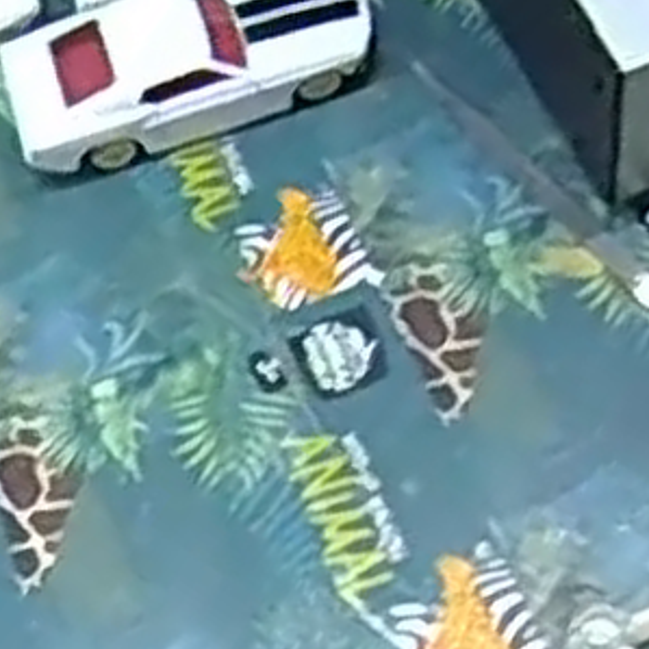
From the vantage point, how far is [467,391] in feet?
1.70

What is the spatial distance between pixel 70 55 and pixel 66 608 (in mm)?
192

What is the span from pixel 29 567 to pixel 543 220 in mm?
203

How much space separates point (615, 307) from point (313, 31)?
142 mm

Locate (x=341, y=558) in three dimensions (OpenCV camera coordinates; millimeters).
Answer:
(5, 71, 496)

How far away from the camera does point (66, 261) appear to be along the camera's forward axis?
21.92 inches

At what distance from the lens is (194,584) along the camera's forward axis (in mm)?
496

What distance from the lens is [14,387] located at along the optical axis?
0.54 metres

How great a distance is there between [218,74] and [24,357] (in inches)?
4.59

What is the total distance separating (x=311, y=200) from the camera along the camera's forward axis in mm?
558

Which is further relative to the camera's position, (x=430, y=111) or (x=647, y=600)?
(x=430, y=111)

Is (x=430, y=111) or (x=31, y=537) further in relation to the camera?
(x=430, y=111)

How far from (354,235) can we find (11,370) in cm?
12.4

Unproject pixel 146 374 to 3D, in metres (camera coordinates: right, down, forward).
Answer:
(-0.059, 0.016, 0.534)

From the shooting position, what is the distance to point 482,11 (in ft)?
1.91

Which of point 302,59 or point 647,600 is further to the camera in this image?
point 302,59

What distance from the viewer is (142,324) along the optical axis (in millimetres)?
543

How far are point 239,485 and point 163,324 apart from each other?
6.5 centimetres

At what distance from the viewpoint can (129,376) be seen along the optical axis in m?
0.53

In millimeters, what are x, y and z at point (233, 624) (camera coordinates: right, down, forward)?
(-27, 89, 489)

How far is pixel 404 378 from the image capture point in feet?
1.71
